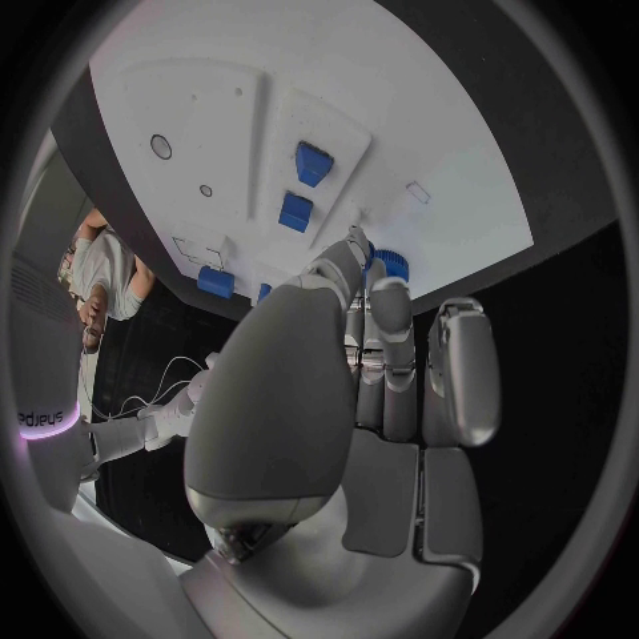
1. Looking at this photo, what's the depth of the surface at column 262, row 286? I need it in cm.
Maybe 24.6 cm.
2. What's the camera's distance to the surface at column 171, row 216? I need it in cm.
Roughly 15.2 cm.
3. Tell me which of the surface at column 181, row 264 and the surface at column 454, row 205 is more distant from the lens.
The surface at column 181, row 264 is the farther one.
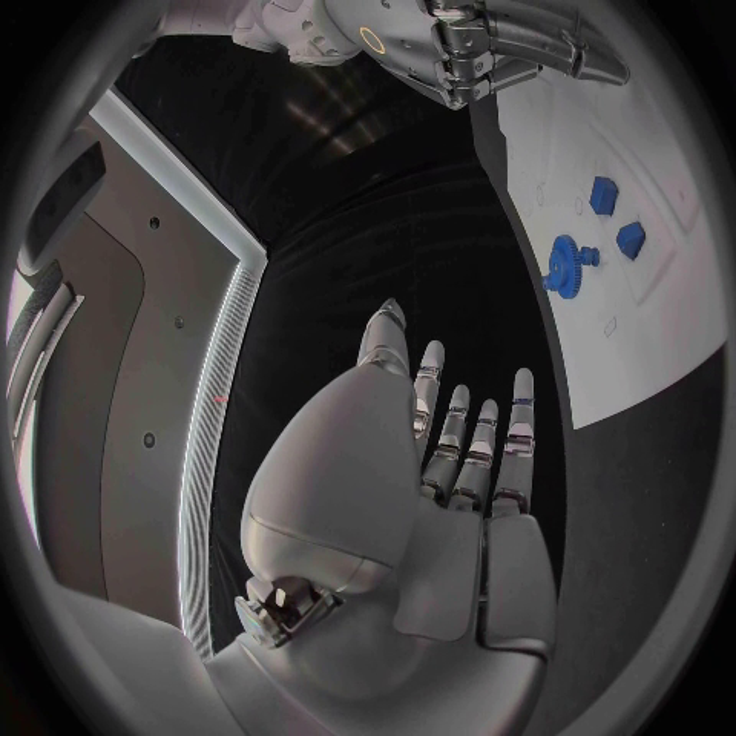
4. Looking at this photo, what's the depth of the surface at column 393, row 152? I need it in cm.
Maybe 91.4 cm.
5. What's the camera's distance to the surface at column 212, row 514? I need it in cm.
Roughly 105.1 cm.
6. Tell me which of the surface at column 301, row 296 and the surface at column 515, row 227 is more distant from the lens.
The surface at column 301, row 296 is the farther one.
